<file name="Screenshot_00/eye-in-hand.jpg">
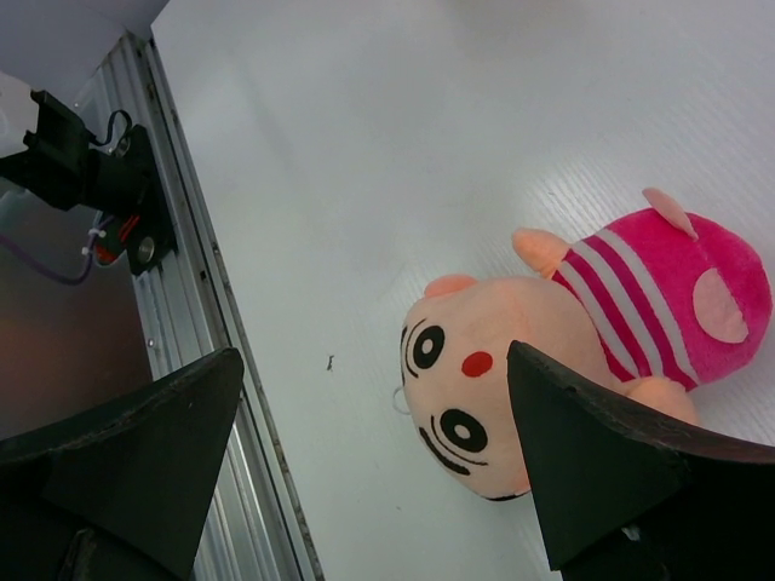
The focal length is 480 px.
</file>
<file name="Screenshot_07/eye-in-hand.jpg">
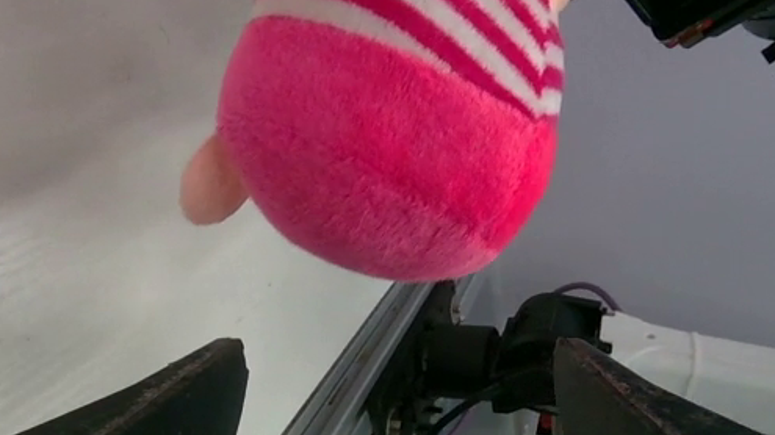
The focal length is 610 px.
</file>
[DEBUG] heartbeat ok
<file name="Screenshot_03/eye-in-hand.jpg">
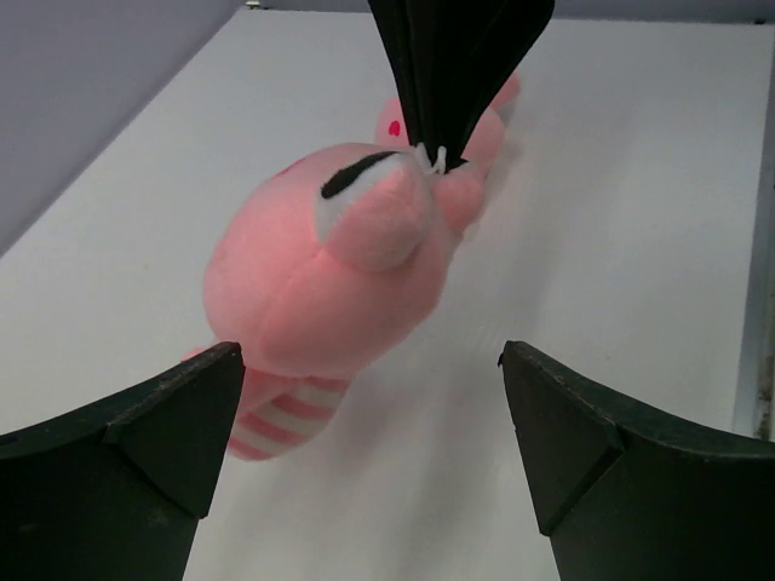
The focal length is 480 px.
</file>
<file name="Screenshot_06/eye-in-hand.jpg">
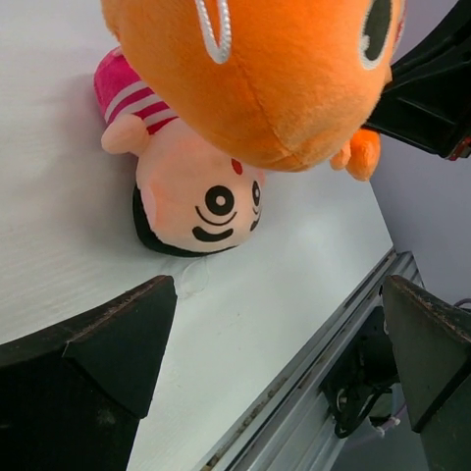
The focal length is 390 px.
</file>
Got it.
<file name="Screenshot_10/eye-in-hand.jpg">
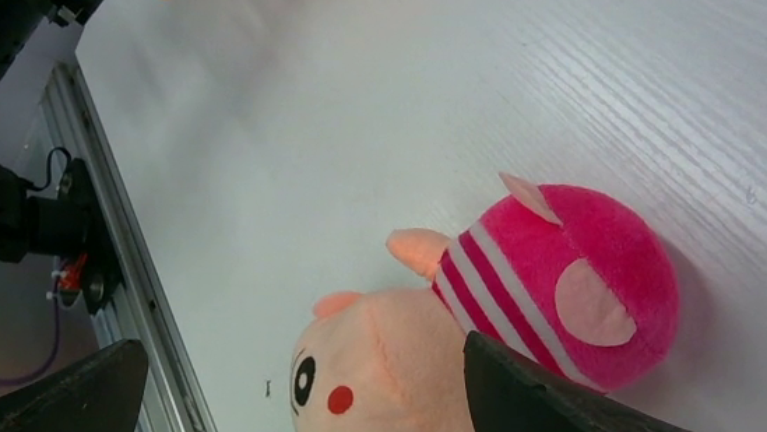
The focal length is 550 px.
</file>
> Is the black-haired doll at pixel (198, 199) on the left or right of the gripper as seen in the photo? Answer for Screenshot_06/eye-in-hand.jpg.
left
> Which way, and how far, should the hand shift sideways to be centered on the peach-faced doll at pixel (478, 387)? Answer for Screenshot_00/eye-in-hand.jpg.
43 millimeters to the right
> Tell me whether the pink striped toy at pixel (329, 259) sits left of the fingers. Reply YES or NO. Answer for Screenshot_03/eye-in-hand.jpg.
YES
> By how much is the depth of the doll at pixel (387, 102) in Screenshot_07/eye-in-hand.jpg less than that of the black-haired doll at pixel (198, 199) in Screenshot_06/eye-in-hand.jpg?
132 millimeters
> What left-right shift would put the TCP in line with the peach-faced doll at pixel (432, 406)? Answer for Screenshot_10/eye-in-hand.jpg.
46 millimeters to the right
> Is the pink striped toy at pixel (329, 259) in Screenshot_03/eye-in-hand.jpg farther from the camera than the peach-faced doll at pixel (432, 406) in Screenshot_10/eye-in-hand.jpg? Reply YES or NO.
NO
